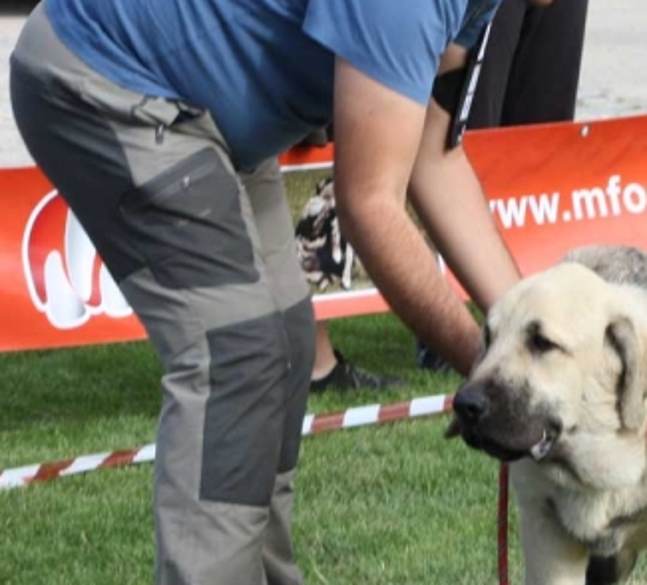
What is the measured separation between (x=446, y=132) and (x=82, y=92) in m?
0.86

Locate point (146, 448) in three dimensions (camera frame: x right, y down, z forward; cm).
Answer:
(-53, 47, 1189)

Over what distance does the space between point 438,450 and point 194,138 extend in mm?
4351

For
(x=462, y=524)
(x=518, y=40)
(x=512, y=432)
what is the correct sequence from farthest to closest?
(x=518, y=40), (x=462, y=524), (x=512, y=432)

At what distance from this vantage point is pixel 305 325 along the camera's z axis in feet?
27.0

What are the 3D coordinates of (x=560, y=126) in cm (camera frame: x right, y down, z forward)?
(80, -56, 1341)

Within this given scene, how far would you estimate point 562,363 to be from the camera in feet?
24.0

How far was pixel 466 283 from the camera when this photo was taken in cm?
810

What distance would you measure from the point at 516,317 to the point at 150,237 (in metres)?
0.72

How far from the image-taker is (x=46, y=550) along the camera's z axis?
1048 cm

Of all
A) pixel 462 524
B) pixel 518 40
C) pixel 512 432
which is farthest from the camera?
pixel 518 40

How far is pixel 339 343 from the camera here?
14555 millimetres

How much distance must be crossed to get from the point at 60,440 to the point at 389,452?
3.85ft

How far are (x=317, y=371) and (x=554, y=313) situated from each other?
228 inches

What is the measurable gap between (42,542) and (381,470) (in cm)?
127

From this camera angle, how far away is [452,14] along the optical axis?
7.04 meters

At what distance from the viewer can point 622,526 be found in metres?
7.63

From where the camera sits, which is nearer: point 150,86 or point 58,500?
point 150,86

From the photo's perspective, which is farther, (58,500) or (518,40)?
(518,40)

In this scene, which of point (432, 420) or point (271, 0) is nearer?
point (271, 0)

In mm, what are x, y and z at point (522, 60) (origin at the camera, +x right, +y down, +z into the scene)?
(691, -805, 13702)

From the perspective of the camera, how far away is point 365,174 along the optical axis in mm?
7042

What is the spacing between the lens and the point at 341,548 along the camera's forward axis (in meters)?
10.4
